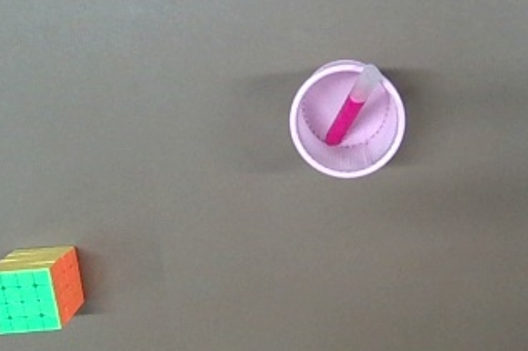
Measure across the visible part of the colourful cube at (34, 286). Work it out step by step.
Physical span: about 8.1 cm
Endpoints: (29, 248), (41, 332)
Span in pixels = sqrt((41 - 29)^2 + (332 - 248)^2) = 85 px
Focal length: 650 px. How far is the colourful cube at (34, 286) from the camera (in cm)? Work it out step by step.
Depth = focal length * physical span / span in pixels = 650 * 8.1 / 85 = 61.9 cm
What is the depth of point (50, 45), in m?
0.58
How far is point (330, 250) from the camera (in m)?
0.63
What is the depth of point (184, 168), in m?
0.61
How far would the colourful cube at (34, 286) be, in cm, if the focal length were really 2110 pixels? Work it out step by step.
Depth = focal length * physical span / span in pixels = 2110 * 8.1 / 85 = 201.1 cm
